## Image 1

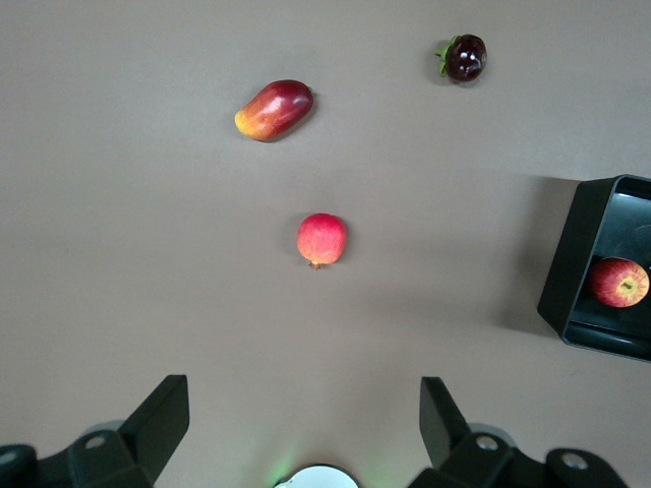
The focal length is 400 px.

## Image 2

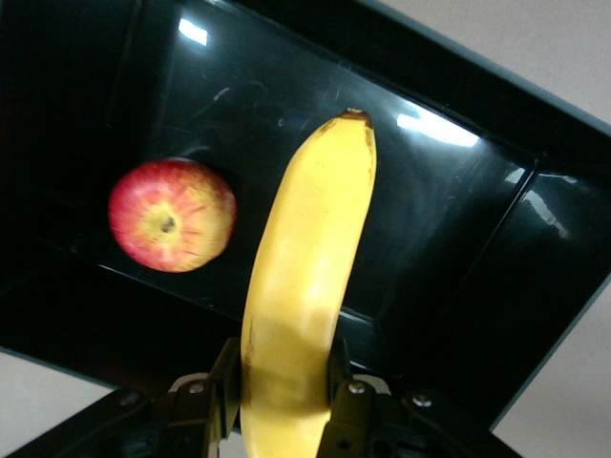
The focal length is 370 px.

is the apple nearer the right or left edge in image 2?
left
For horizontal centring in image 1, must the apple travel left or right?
left
